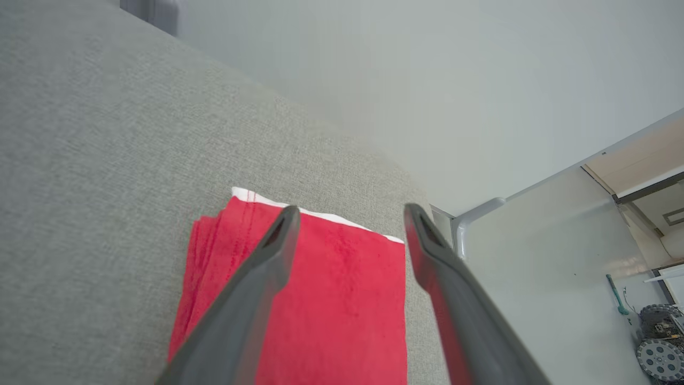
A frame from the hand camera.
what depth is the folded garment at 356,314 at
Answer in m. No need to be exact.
Roughly 0.18 meters.
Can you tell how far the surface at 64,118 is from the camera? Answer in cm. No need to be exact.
About 16 centimeters.
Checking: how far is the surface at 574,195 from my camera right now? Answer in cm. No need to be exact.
I'd estimate 226 centimeters.
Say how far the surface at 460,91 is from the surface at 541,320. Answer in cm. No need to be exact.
It comes to 123 centimeters.
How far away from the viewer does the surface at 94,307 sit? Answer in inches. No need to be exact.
Roughly 5 inches.
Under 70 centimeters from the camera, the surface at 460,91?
Yes
